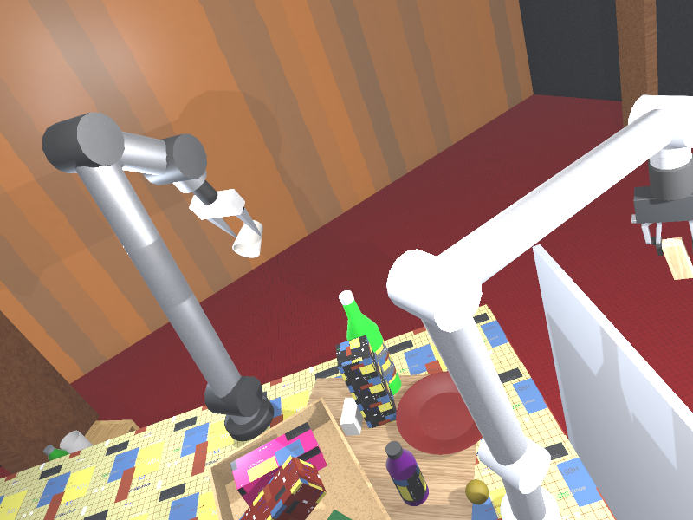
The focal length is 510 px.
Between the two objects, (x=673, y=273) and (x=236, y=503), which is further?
(x=236, y=503)

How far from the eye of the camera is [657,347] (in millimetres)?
2142

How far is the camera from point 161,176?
1.10 m

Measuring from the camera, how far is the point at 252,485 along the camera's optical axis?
1035 millimetres

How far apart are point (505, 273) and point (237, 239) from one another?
1932 millimetres

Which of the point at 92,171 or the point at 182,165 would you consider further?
the point at 182,165

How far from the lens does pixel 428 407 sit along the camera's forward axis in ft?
3.81

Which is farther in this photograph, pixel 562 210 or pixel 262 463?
pixel 262 463

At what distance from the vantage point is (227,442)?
1.30 meters

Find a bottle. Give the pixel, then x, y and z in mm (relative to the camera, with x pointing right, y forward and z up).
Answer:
(406, 474), at (110, 937, -393)

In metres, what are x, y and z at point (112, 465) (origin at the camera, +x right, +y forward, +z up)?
(-0.632, 1.377, -0.555)

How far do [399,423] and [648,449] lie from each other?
50.1 centimetres

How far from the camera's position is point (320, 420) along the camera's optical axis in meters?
1.22

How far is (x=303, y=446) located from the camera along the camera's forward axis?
3.487ft

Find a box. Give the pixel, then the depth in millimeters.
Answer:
(365,381), 1095 millimeters

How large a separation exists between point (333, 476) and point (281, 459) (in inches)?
5.18

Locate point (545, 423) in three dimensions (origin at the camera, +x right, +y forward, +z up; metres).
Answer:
(0.404, 1.036, -0.331)

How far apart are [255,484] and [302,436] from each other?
0.432 feet

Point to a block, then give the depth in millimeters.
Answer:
(677,258), 926 millimeters

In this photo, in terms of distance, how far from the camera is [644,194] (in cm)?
86.8
